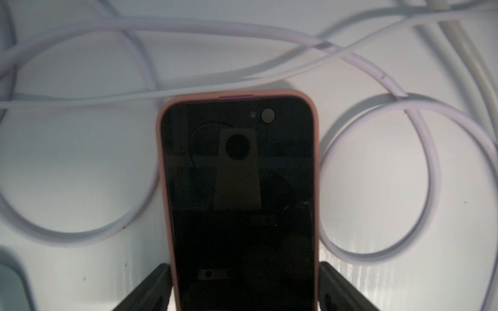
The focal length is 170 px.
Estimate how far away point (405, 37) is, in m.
0.084
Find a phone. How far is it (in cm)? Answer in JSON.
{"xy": [240, 188], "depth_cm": 7.7}
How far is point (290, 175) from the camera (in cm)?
7.7
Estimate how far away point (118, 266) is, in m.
0.093
